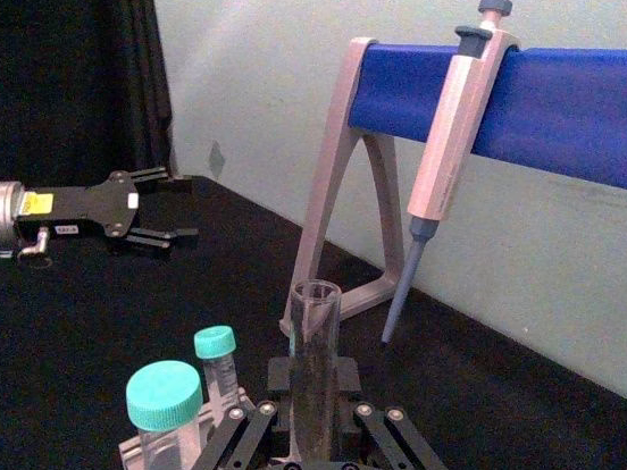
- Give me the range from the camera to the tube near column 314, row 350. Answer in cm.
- Roughly 14.2 cm.
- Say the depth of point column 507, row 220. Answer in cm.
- About 42.5 cm.
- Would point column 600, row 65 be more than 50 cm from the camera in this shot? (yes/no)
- no
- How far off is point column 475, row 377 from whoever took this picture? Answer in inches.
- It's roughly 15.6 in from the lens.
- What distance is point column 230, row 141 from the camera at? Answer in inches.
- The depth is 32.0 in.
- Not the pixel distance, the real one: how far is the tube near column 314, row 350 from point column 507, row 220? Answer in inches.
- Straight line: 13.4 in.
